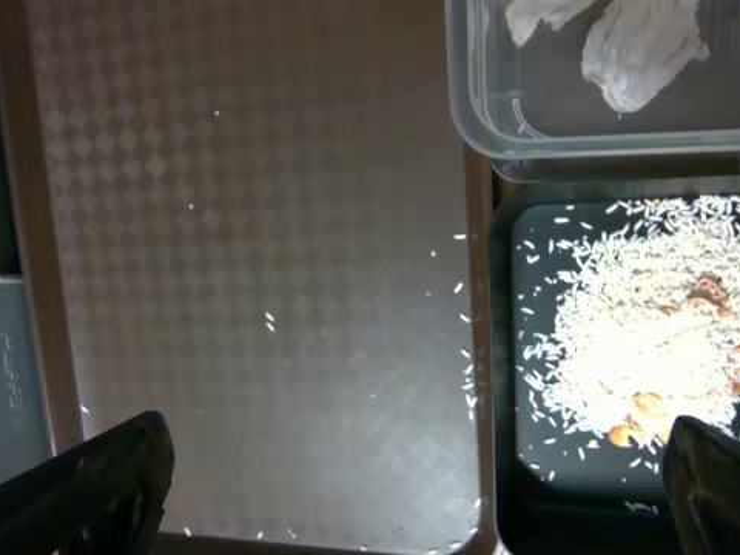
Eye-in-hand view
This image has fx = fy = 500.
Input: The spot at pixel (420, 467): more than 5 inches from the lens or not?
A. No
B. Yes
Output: B.
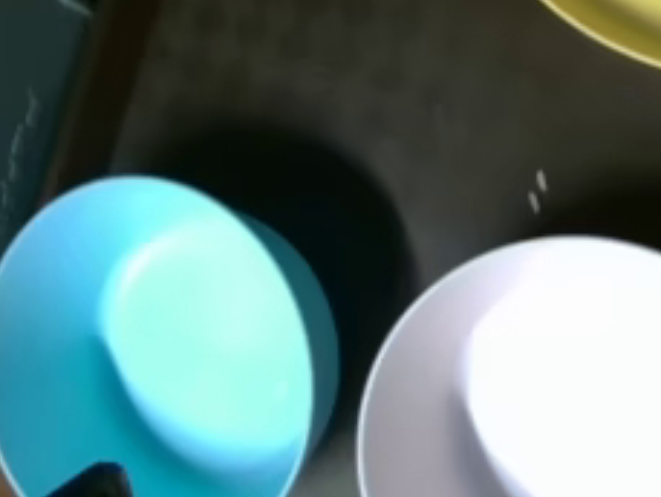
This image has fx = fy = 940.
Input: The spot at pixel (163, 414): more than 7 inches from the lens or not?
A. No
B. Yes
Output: B.
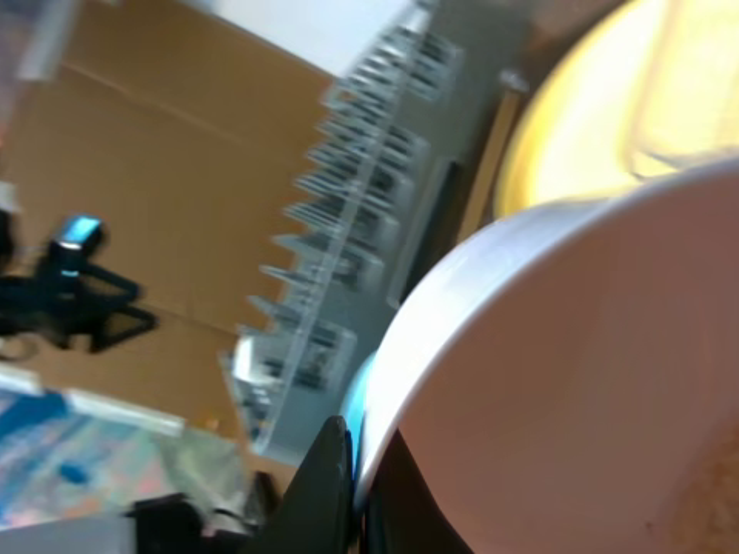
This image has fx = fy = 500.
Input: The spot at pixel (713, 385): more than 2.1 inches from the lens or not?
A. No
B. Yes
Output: B.
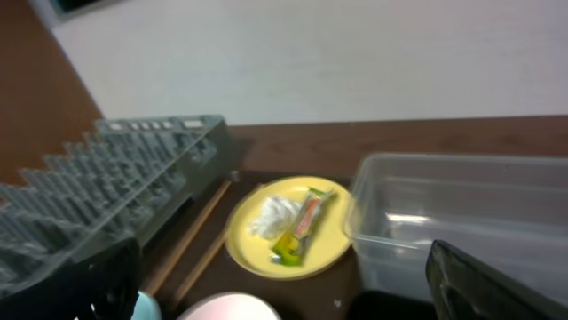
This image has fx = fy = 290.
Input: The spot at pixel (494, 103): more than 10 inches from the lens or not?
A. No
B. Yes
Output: B.
